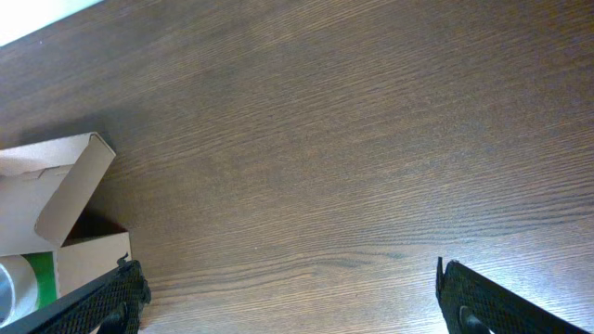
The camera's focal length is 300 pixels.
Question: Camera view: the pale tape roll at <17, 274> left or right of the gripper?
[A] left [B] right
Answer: [A]

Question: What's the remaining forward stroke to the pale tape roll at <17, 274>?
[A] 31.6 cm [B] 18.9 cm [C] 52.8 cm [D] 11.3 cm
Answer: [B]

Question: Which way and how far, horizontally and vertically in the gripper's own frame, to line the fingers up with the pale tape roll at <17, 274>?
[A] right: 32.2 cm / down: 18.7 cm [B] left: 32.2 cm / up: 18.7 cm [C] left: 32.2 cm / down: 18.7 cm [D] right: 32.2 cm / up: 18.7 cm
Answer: [C]

